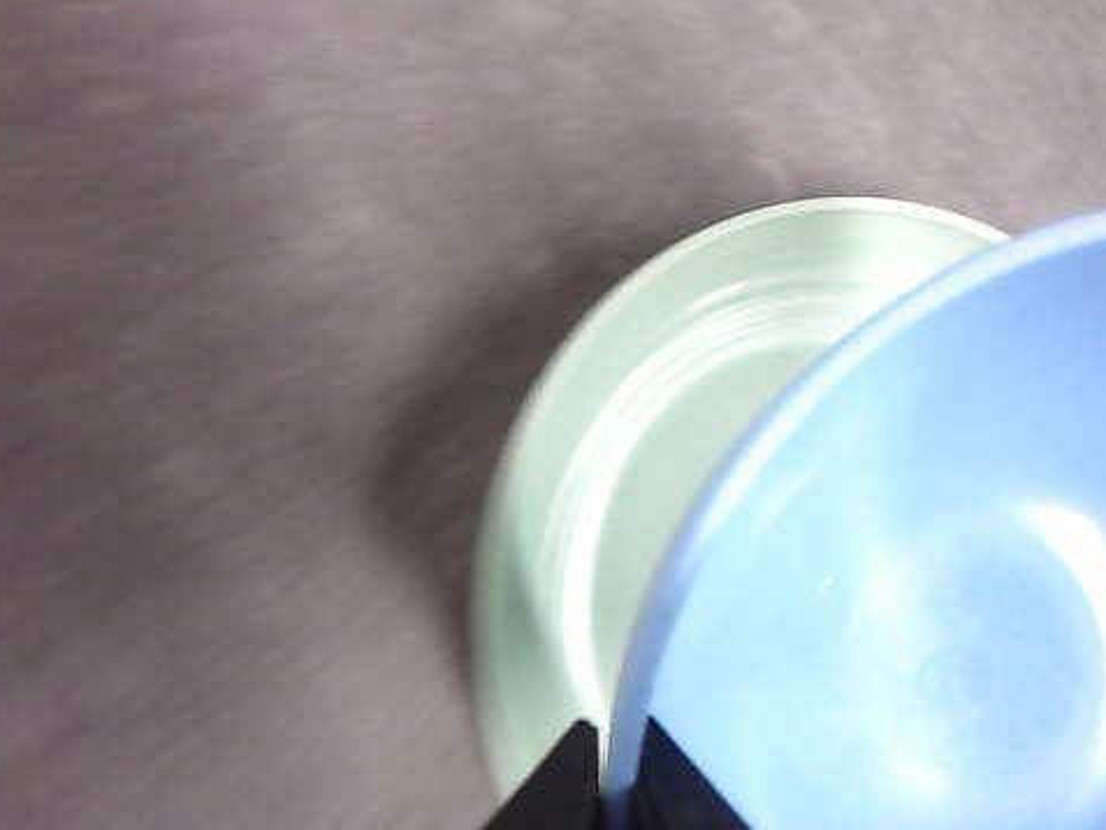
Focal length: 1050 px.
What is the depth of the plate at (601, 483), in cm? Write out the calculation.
Actual size ≈ 14.6 cm
Opposite edges: (473, 678), (857, 198)
Apparent size = √((857 − 473)² + (678 − 198)²) = 615 px
Depth = focal length × actual size / apparent size = 1050 × 14.6 / 615 = 24.9 cm
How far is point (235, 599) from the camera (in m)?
0.227
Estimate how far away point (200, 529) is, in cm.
22.7
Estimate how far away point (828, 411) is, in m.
0.140
